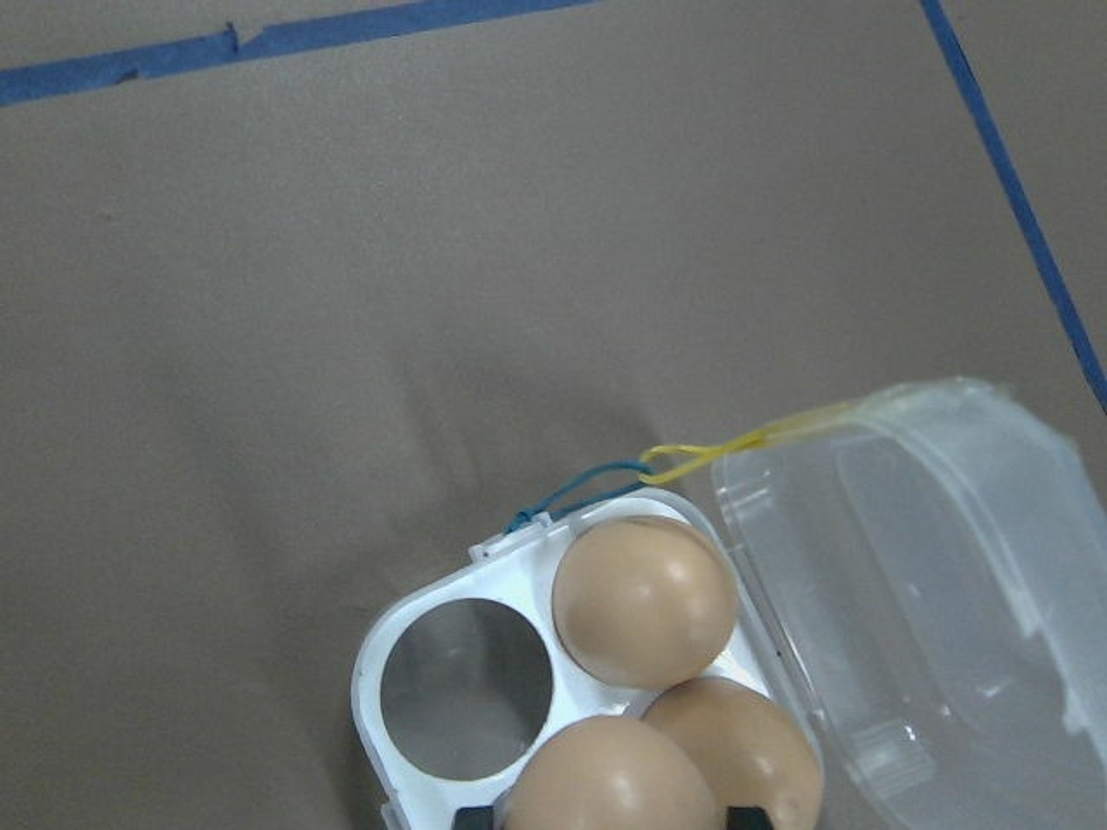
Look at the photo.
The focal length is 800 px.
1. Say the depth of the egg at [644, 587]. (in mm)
185
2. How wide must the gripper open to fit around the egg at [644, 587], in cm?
4.5
